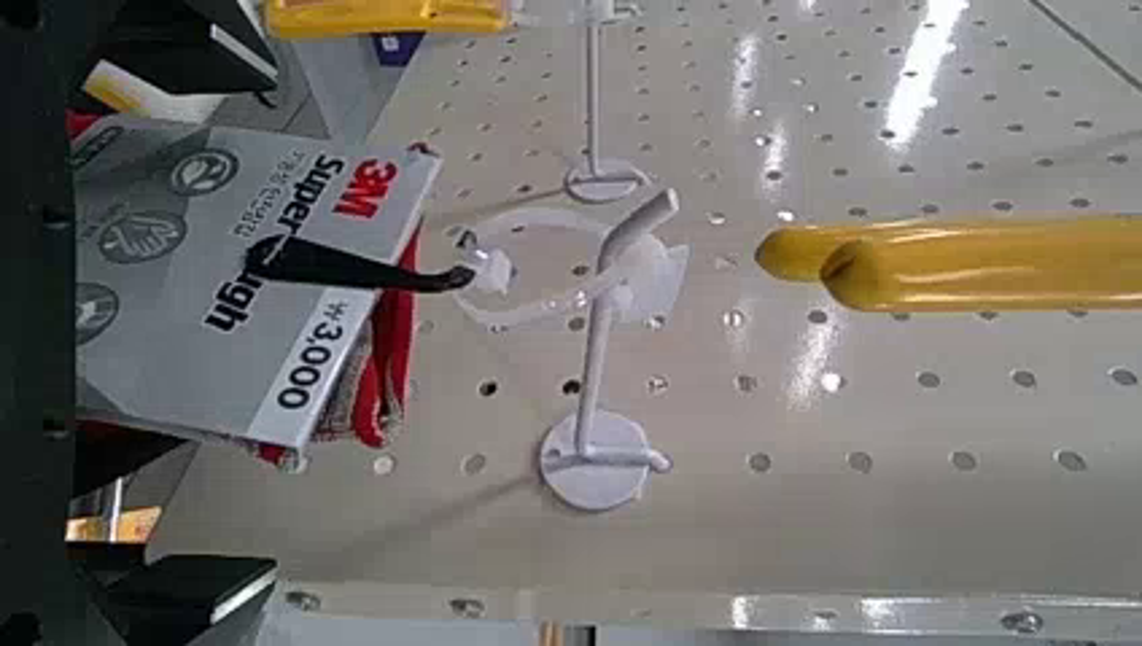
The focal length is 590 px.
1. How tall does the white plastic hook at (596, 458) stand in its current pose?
Approximately 3.8 in.
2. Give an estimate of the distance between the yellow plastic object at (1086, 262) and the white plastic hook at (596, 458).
Approximately 4.9 in.
